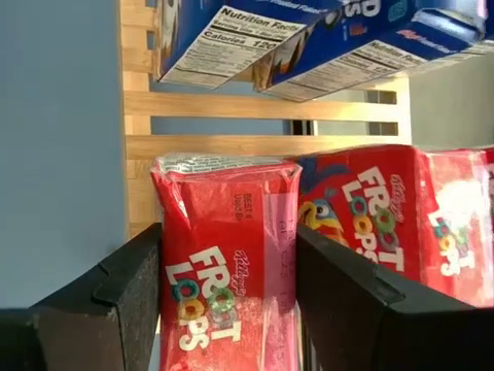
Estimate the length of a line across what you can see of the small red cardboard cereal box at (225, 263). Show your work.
Real size ≈ 3.6 cm
Edge pixels: (162, 263), (294, 263)
Apparent size = 294 - 162 = 132 px
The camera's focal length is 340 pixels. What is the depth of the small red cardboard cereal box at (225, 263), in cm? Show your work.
Depth = focal length * real size / apparent size = 340 * 3.6 / 132 = 9.3 cm
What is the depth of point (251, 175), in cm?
8.8
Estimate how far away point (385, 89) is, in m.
0.29
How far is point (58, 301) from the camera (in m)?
0.06
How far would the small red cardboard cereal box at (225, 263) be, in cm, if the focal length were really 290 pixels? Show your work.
Depth = focal length * real size / apparent size = 290 * 3.6 / 132 = 7.9 cm
